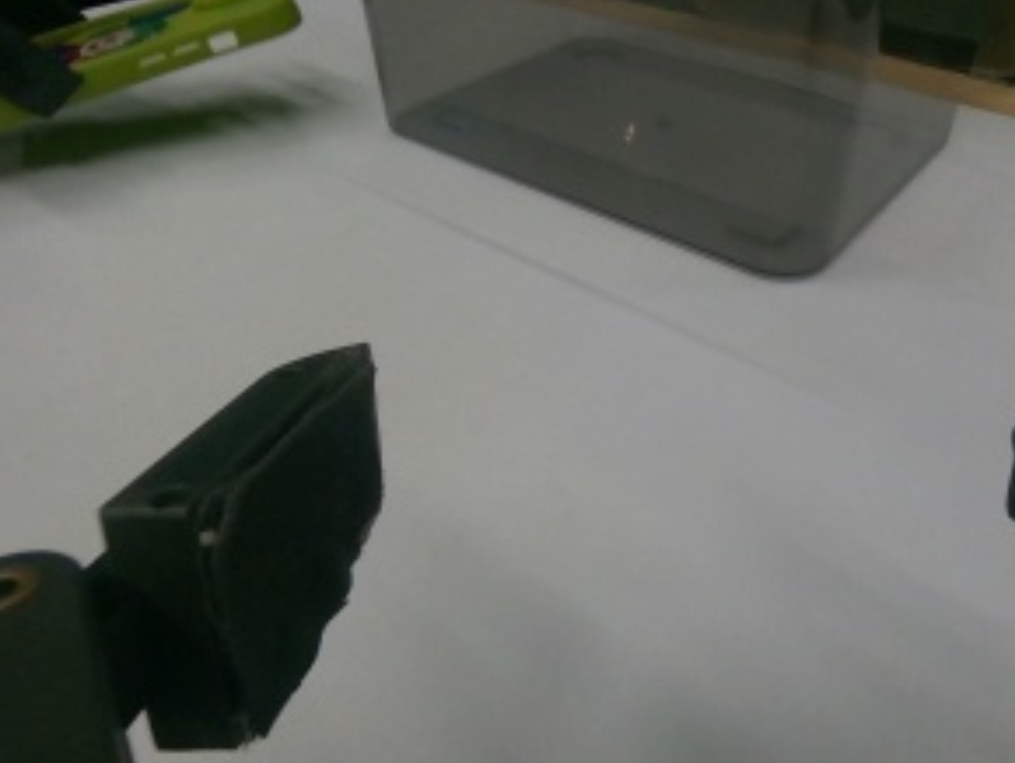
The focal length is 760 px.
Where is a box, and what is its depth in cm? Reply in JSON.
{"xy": [642, 68], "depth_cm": 25.1}
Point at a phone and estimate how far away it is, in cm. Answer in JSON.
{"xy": [201, 22], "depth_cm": 32.1}
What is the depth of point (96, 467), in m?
0.204
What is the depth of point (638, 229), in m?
0.292
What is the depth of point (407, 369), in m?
0.233
